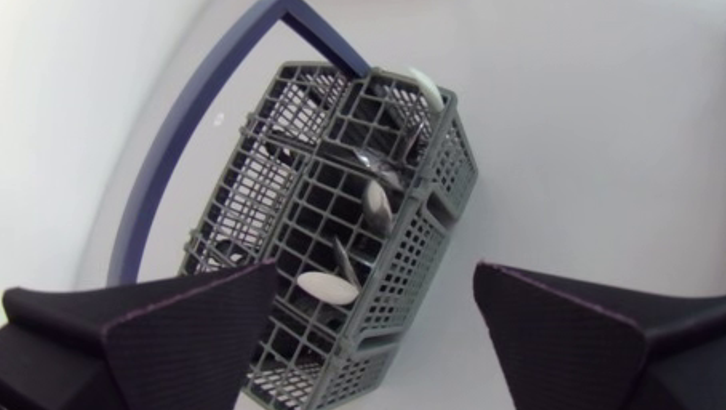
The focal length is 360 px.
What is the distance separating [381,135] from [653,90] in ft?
0.88

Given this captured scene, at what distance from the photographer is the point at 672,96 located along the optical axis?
0.769ft

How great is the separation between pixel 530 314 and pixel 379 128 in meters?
0.16

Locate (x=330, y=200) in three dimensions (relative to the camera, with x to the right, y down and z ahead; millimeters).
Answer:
(-20, -2, 216)

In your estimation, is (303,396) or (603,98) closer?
(303,396)

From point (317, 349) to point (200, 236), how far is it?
0.416 ft

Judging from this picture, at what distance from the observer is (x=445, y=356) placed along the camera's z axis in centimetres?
27.2

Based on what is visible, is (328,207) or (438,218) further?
(438,218)

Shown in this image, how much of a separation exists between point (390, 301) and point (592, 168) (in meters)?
0.20

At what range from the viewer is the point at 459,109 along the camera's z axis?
32.6 centimetres

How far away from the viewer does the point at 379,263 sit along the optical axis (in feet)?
0.62

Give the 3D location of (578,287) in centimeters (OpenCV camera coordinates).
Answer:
(4.2, 1.7, 6.1)

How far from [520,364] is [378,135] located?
0.17m

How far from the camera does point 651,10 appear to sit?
0.26m

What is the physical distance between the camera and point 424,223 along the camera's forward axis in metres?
0.23

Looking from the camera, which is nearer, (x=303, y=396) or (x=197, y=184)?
(x=303, y=396)

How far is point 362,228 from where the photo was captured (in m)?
0.20

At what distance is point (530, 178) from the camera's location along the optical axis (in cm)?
28.1

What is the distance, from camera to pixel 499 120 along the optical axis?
306mm

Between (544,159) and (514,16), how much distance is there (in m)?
0.17

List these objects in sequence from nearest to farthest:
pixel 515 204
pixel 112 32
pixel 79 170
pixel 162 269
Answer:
pixel 515 204 < pixel 162 269 < pixel 112 32 < pixel 79 170

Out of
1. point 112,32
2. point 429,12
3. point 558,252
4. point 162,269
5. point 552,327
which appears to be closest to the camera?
point 552,327

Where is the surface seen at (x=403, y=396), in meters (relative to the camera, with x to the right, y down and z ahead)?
(0.033, 0.162, 0.276)
